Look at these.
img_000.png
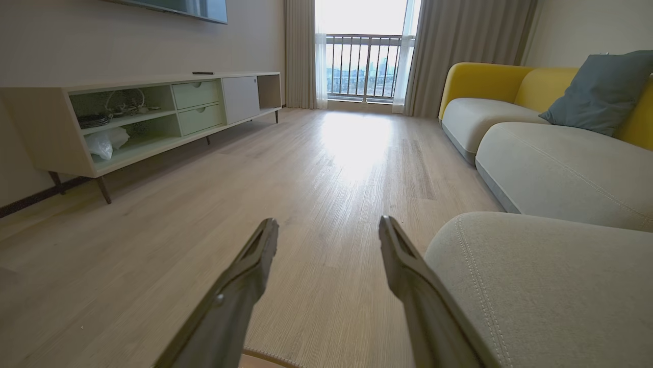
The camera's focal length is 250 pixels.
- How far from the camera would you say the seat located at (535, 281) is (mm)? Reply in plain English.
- The seat located at (535, 281) has a depth from the camera of 314 millimetres.
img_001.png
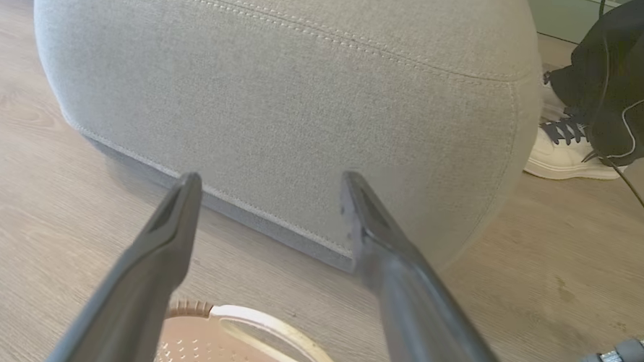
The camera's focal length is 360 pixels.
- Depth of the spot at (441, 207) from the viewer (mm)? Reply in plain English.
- From the lens, the spot at (441, 207) is about 331 millimetres away.
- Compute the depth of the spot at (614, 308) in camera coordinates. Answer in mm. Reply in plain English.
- The estimated depth of the spot at (614, 308) from the camera is 582 millimetres.
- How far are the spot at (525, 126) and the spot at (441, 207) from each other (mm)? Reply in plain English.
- Measured point to point, the spot at (525, 126) and the spot at (441, 207) are 95 millimetres apart.
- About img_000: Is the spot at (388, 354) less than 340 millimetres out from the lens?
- Nope
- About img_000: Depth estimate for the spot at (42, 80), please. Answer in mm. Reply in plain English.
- The depth of the spot at (42, 80) is 1062 millimetres.
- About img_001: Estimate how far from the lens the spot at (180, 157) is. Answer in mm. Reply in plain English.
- The camera sees the spot at (180, 157) at a depth of 403 millimetres.
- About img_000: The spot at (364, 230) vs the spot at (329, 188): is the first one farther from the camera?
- Nope
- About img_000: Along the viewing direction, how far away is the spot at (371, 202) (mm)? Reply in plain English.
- From the lens, the spot at (371, 202) is about 1220 millimetres away.
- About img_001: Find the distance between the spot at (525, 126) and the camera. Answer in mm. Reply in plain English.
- The camera's distance to the spot at (525, 126) comes out to 305 millimetres.
